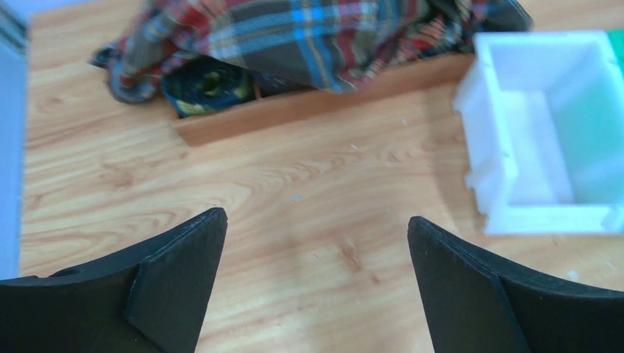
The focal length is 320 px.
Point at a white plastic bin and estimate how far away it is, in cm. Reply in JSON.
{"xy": [538, 103], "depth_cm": 35.7}
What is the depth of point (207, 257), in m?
0.128
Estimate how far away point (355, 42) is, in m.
0.261
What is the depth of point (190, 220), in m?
0.125
